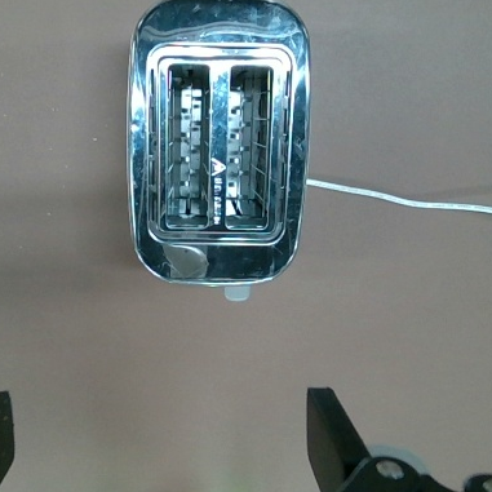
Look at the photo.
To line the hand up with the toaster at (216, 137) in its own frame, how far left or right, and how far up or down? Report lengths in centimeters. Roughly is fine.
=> right 3 cm, up 10 cm
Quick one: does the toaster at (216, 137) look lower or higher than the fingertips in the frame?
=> higher
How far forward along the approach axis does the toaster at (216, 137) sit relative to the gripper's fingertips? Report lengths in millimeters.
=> 273 mm
